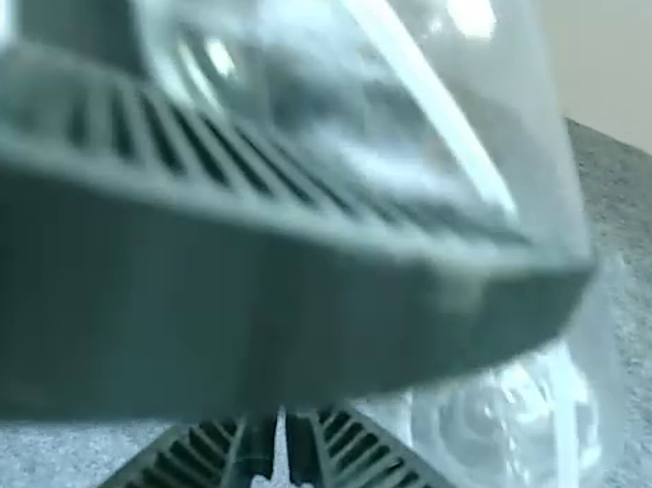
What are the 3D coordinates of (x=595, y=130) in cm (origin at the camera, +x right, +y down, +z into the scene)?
(19.9, -8.3, 47.0)

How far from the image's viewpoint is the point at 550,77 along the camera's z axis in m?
0.483

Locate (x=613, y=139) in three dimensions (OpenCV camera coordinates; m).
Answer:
(0.208, -0.076, 0.461)

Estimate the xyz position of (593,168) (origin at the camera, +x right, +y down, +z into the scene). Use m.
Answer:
(0.179, -0.050, 0.424)

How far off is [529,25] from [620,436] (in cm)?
33.3

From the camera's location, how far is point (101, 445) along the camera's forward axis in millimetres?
226

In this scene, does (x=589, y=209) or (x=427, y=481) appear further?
(x=589, y=209)

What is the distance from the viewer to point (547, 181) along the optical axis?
0.404 metres

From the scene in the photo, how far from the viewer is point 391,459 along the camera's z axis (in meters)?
0.100

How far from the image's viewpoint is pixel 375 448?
0.104m

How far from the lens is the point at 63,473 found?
0.216m

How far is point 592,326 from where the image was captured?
11.88 inches

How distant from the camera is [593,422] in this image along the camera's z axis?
0.837ft

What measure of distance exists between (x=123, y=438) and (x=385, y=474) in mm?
160

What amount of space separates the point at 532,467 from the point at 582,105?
322mm

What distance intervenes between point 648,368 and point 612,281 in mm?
60

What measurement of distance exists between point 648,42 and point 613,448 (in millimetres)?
298

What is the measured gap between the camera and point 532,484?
0.229m

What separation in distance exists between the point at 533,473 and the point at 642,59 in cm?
32.0

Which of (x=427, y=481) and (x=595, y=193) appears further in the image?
(x=595, y=193)
